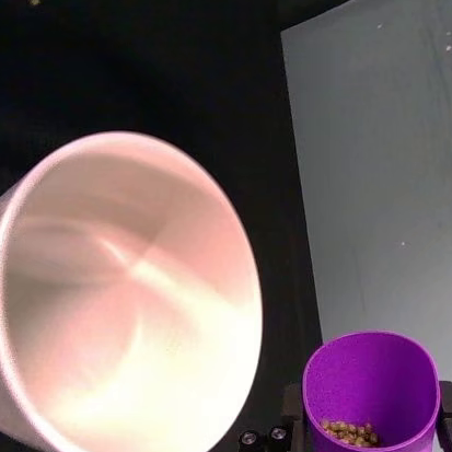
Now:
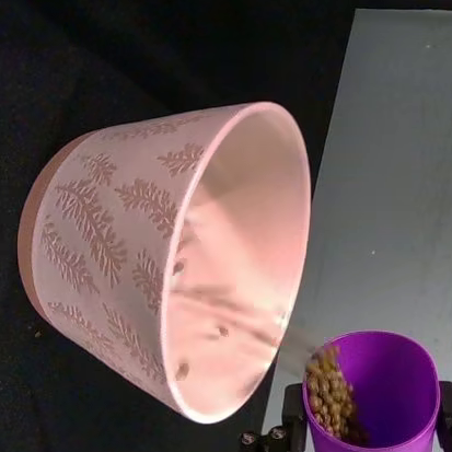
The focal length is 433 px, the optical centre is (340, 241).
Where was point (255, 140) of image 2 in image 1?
[141, 177]
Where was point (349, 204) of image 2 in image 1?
[362, 205]
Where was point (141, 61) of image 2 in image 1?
[24, 148]
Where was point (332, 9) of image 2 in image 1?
[246, 30]
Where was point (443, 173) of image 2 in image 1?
[441, 139]
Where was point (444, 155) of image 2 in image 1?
[436, 122]
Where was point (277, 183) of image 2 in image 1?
[195, 210]
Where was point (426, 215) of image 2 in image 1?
[440, 186]
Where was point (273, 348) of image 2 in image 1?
[246, 373]
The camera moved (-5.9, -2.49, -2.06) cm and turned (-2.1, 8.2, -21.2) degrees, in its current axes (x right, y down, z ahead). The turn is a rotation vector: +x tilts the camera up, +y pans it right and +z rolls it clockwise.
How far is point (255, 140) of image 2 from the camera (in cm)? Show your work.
In image 1: (141, 177)
Lens distortion: small
Corrected for the turn = (141, 177) rotated by (2.1, -8.2, 21.2) degrees = (103, 70)
Parallax in x = 103 - 255 = -152 px
Pixels from centre = 103 - 340 = -237 px
Depth = (focal length × move right - pixels from centre × move ahead) / parallax = (433 × (-5.9) - (-237) × (-2.06)) / (-152) = (-2554.7 - 488.22) / (-152) = -3042.92 / (-152) = 20.0 cm
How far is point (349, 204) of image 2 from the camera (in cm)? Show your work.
In image 1: (362, 205)
Lens distortion: small
Corrected for the turn = (362, 205) rotated by (2.1, -8.2, 21.2) degrees = (316, 188)
Parallax in x = 316 - 349 = -33 px
Pixels from centre = 316 - 340 = -24 px
Depth = (focal length × move right - pixels from centre × move ahead) / parallax = (433 × (-5.9) - (-24) × (-2.06)) / (-33) = (-2554.7 - 49.44) / (-33) = -2604.14 / (-33) = 78.9 cm
